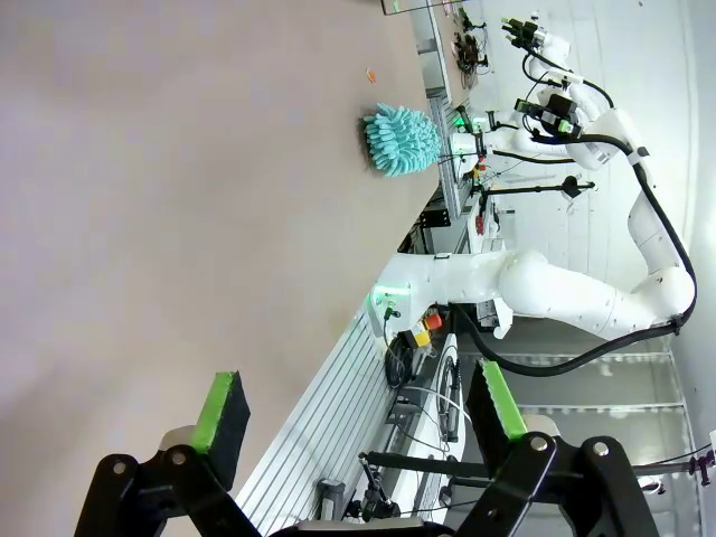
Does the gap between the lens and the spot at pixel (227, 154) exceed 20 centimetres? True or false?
true
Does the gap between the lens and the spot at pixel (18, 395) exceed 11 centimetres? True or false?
true
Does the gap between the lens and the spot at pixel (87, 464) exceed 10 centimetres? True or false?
true
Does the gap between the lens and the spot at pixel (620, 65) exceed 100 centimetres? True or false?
true
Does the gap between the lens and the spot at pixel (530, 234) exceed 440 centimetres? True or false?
false
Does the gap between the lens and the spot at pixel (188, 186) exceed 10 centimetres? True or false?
true
